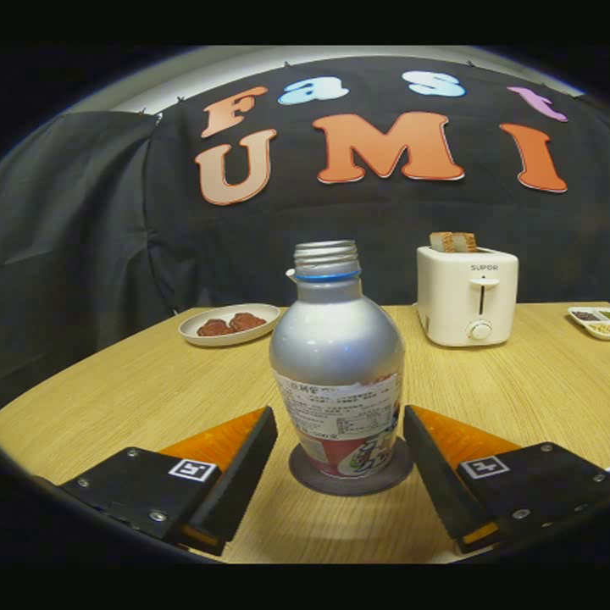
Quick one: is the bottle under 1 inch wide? no
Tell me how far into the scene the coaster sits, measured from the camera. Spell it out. six inches
